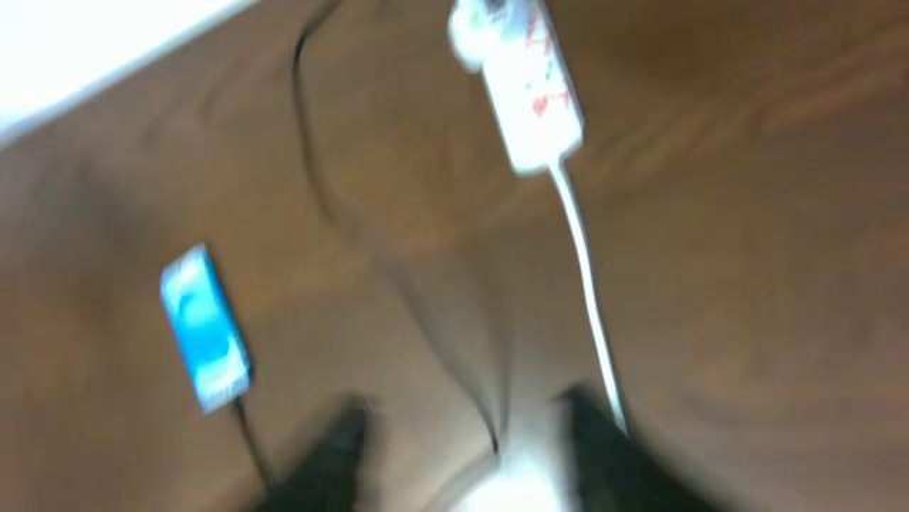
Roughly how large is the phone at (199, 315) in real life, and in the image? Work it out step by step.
Real size ≈ 17.4 cm
Endpoints: (178, 259), (232, 399)
Size in the image = √((232 − 178)² + (399 − 259)²) = 150 px
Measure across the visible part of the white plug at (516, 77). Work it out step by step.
Real size ≈ 6.8 cm
Endpoints: (488, 92), (559, 56)
Size in the image = √((559 − 488)² + (92 − 56)²) = 80 px
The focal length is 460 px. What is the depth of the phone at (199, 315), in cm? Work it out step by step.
Distance = focal length × real size ÷ size in the image = 460 × 17.4 ÷ 150 = 53.4 cm
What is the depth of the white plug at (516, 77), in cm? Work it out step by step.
Distance = focal length × real size ÷ size in the image = 460 × 6.8 ÷ 80 = 39.1 cm
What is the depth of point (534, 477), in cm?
7.5
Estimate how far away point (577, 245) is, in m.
0.402
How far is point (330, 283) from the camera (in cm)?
47.1
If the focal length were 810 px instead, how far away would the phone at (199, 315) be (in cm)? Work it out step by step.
Distance = focal length × real size ÷ size in the image = 810 × 17.4 ÷ 150 = 94.0 cm
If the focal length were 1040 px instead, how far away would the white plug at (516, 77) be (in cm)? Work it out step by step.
Distance = focal length × real size ÷ size in the image = 1040 × 6.8 ÷ 80 = 88.4 cm
